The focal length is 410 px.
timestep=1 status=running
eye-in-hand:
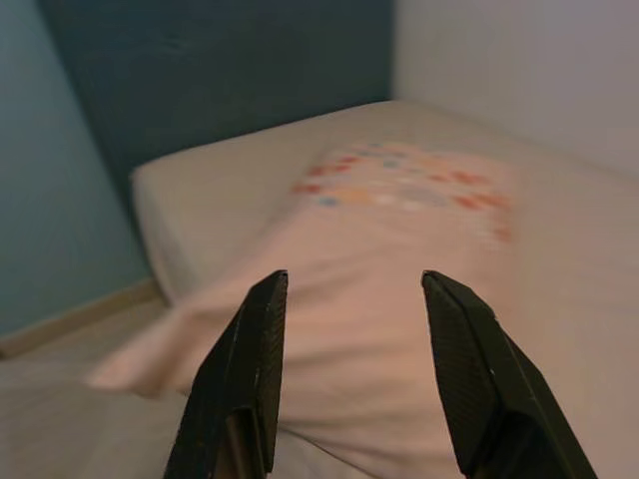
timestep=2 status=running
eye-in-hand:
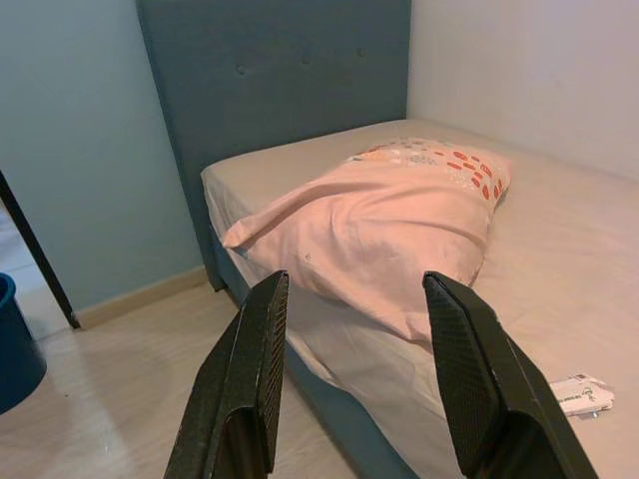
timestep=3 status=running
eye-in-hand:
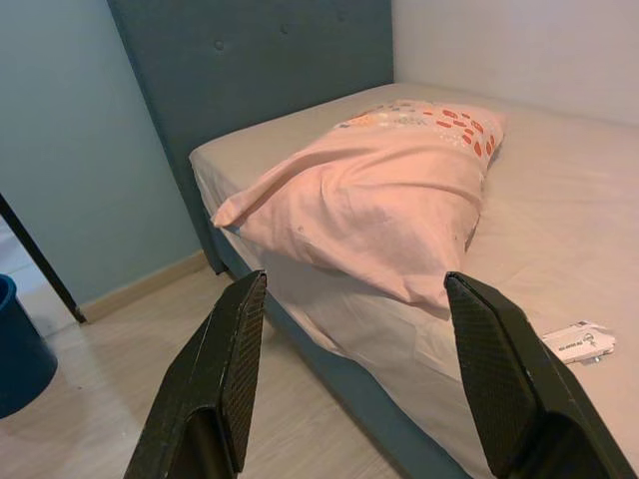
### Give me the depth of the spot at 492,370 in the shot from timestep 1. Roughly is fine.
7 cm.

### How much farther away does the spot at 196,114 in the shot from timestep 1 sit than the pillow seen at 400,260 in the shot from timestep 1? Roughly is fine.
52 cm.

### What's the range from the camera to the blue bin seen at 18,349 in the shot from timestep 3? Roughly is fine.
97 cm.

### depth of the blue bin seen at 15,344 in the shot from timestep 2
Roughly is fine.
97 cm.

